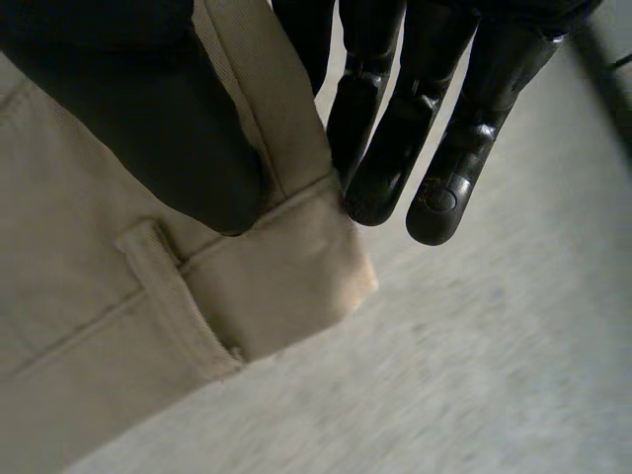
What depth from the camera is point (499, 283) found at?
819 mm

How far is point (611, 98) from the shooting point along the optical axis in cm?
114.1

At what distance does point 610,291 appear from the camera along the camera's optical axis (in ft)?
3.20

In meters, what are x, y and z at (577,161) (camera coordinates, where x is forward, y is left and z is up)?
(1.028, -0.706, 0.193)

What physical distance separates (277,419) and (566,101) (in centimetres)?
109.7

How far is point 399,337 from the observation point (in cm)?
68.6

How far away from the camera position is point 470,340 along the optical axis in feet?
2.48

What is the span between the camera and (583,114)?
1084mm

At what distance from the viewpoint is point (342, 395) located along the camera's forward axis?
2.026ft

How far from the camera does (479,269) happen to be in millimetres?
804

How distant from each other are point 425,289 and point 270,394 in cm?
34.4

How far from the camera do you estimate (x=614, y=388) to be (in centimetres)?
91.1

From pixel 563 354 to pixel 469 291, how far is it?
0.30 metres

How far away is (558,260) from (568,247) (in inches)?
2.25

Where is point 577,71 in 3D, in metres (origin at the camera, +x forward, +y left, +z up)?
(1.109, -0.762, 0.467)

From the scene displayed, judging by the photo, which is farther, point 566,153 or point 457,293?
point 566,153

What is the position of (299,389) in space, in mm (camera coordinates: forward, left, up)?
(590, 20, -237)

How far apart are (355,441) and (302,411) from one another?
10.6cm

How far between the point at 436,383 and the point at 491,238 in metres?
0.33

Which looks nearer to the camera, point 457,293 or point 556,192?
point 457,293

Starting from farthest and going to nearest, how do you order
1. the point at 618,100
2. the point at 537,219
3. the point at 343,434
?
the point at 618,100
the point at 537,219
the point at 343,434

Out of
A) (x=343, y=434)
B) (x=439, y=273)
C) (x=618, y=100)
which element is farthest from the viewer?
(x=618, y=100)
